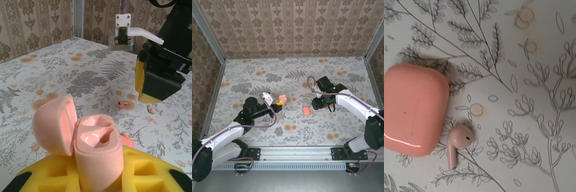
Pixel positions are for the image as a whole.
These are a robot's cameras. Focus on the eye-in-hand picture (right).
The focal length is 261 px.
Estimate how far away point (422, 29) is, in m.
0.176
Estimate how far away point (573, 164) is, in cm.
17.7
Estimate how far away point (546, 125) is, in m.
0.176
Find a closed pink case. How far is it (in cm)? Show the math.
Location: (411, 109)
Opposite edges: (403, 153), (420, 66)
Size in the image = sqrt((420 - 403)^2 + (153 - 66)^2) = 89 px
Physical size: about 5.7 cm
Depth = focal length * physical size / size in the image = 261 * 5.7 / 89 = 16.7 cm
